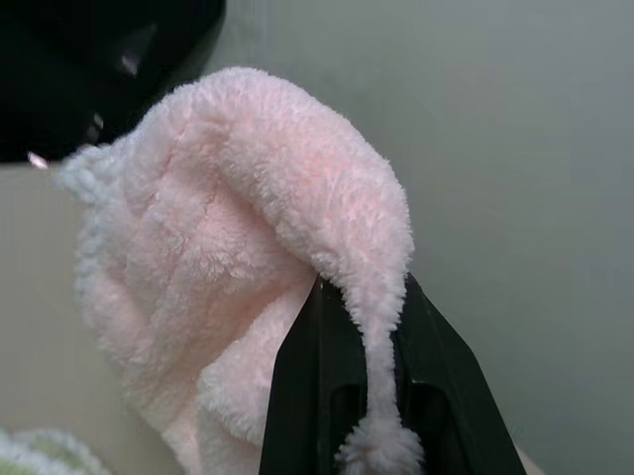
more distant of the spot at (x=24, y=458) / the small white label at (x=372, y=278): no small white label visible
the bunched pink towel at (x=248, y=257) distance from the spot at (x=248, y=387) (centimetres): 3.0
